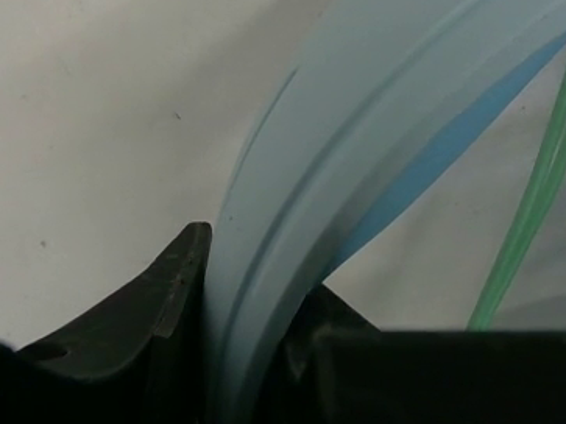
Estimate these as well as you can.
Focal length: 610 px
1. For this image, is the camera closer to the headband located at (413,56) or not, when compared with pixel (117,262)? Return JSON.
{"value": true}
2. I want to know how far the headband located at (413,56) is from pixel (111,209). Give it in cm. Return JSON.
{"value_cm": 20}
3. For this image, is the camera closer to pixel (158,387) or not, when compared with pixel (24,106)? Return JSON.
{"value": true}
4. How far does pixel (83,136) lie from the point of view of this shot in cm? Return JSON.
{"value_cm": 24}
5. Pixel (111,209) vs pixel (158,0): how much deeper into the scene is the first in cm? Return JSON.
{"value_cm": 4}
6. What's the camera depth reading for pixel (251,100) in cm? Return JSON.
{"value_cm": 22}
